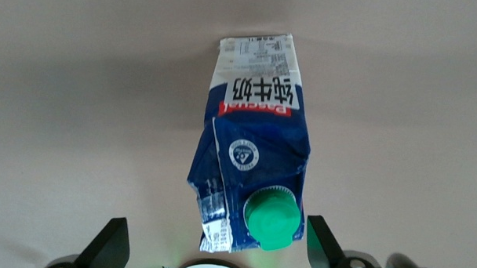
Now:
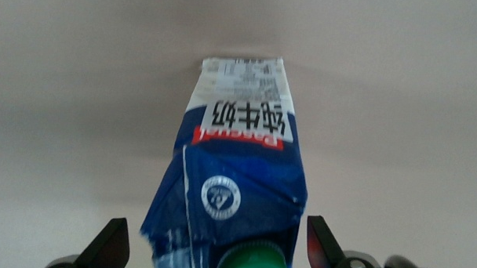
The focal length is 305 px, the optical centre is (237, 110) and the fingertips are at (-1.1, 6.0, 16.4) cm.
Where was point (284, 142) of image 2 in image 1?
[292, 109]
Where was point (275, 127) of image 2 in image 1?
[285, 98]
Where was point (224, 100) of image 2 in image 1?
[242, 78]
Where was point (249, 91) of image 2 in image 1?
[263, 67]
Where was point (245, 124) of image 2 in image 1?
[260, 97]
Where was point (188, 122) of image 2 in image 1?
[213, 98]
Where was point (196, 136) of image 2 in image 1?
[221, 109]
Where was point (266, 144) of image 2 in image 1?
[277, 112]
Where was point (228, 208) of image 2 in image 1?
[249, 163]
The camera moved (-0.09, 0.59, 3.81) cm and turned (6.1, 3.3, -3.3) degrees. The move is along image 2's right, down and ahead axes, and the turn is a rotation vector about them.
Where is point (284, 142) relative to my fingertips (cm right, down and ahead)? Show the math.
In image 1: (292, 109)
Lens distortion: small
Without the rotation = (292, 109) rotated by (-6.1, -3.3, 3.3) degrees = (273, 144)
Shift in x = 273 - 284 = -11 px
Pixels from centre = 273 - 237 = 36 px
Depth = (focal length · move right - pixels from centre · move ahead) / shift = (305 · (-0.09) - 36 · 3.81) / (-11) = (-27.45 - 137.16) / (-11) = -164.61 / (-11) = 15.0 cm
Right of the camera = (x - centre x) · depth / focal length = (284 - 237) · 15.0 / 305 = 2.3 cm
Down from the camera = (y - centre y) · depth / focal length = (142 - 110) · 15.0 / 305 = 1.6 cm
From the fingertips = (right, down, depth) - fingertips = (2.3, 1.6, 15.0) - (-1.1, 6.0, 16.4) = (3.4, -4.4, -1.4) cm
Between the fingers? no
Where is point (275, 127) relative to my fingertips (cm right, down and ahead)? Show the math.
In image 1: (285, 98)
Lens distortion: small
Without the rotation = (285, 98) rotated by (-6.1, -3.3, 3.3) degrees = (267, 133)
Shift in x = 267 - 275 = -8 px, too small to triangulate
Estimated depth ≈ 16.7 cm
Right of the camera = (x - centre x) · depth / focal length = (275 - 237) · 16.7 / 305 = 2.1 cm
Down from the camera = (y - centre y) · depth / focal length = (127 - 110) · 16.7 / 305 = 0.9 cm
From the fingertips = (right, down, depth) - fingertips = (2.1, 0.9, 16.7) - (-1.1, 6.0, 16.4) = (3.2, -5.1, 0.3) cm
Between the fingers? no
